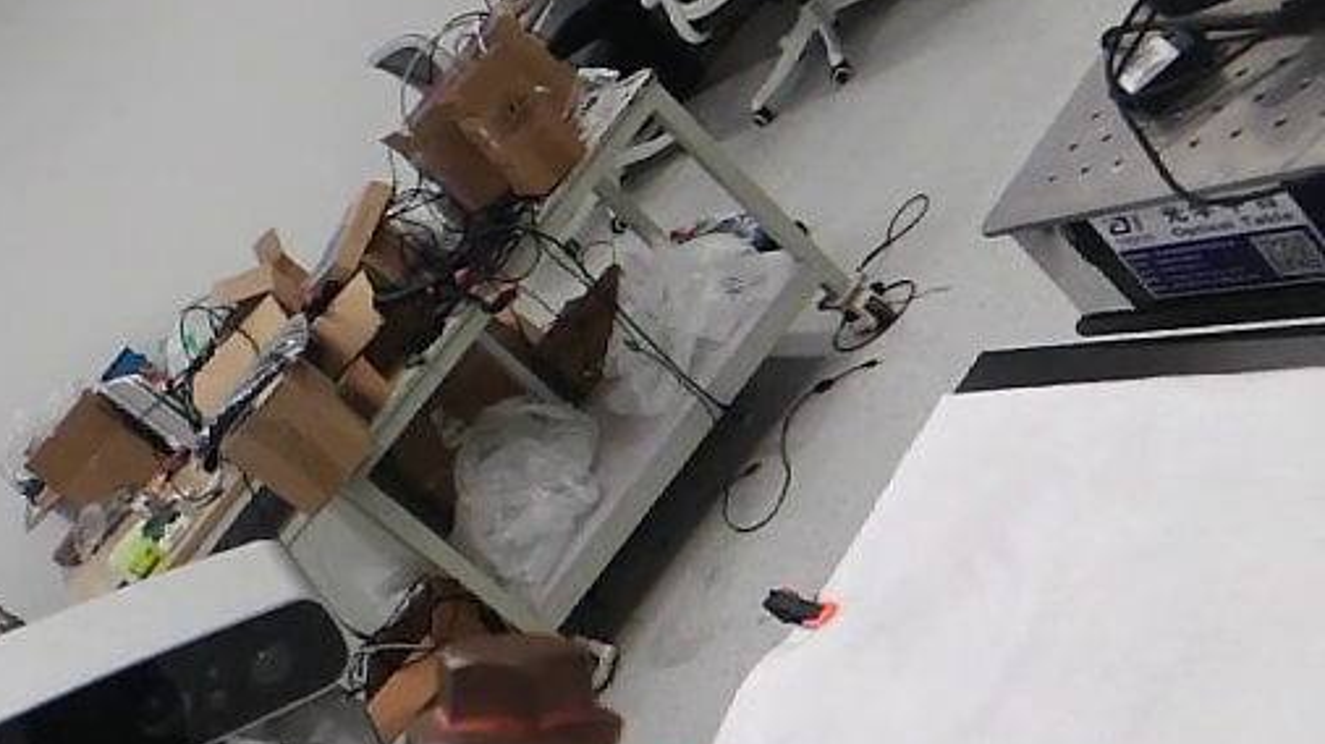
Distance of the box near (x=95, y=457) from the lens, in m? The box near (x=95, y=457) appears at a camera distance of 3.225 meters.
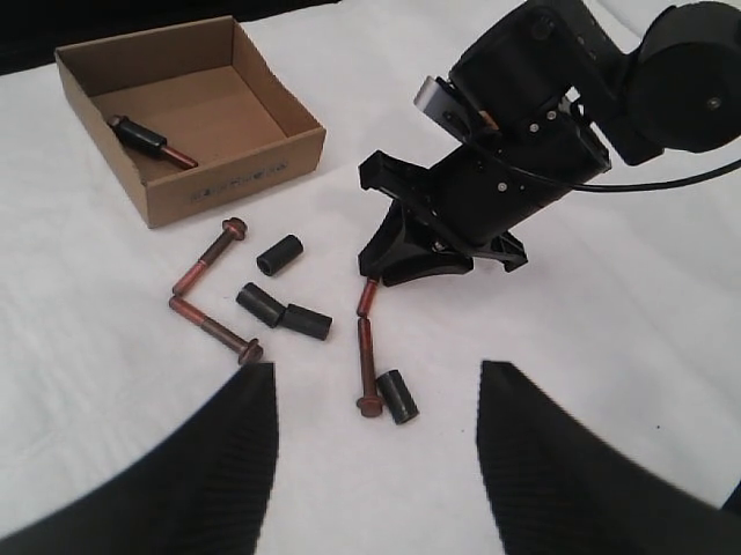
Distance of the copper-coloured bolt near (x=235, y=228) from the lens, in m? The copper-coloured bolt near (x=235, y=228) appears at a camera distance of 0.439 meters.
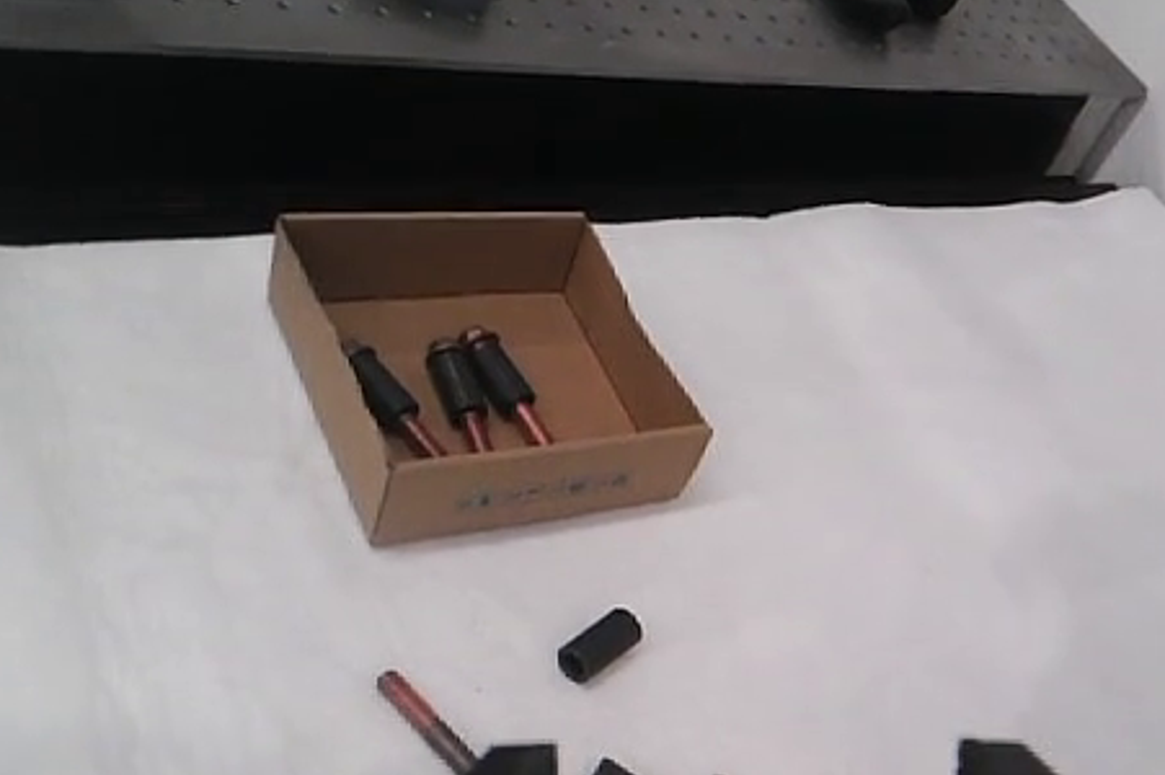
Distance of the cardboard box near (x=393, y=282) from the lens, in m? The cardboard box near (x=393, y=282) appears at a camera distance of 0.616 meters.
